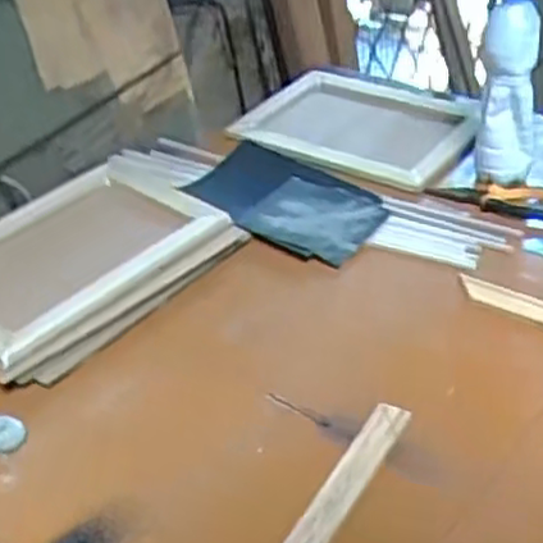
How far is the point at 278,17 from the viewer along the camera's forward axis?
50.80 inches

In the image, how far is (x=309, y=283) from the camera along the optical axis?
88.1cm

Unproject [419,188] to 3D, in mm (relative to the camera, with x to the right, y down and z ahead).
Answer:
(171, -95, 986)

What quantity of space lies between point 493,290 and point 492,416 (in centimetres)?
15.8

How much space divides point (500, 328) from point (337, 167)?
0.33 meters

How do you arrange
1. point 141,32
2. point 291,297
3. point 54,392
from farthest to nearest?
point 141,32 → point 291,297 → point 54,392

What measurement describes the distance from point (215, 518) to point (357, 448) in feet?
0.42

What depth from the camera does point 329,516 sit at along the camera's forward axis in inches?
25.23

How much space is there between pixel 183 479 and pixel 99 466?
0.07m

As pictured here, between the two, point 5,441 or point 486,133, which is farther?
point 486,133

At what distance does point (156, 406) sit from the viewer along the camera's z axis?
75.9cm

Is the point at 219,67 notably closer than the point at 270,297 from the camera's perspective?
No

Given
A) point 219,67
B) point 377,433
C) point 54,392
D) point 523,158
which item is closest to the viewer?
point 377,433

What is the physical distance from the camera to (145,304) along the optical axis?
2.802ft

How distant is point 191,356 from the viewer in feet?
2.67

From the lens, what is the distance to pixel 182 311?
854 mm

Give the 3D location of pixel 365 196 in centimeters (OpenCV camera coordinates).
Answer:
(10.7, -8.5, 97.3)

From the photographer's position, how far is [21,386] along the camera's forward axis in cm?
78.2

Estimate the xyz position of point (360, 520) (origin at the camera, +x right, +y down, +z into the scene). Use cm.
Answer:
(6.8, 18.9, 63.7)

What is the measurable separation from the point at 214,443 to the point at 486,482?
230 millimetres

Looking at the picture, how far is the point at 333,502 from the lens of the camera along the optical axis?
64.8cm

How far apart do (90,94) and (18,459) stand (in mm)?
527

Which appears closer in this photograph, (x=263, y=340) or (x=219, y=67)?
(x=263, y=340)
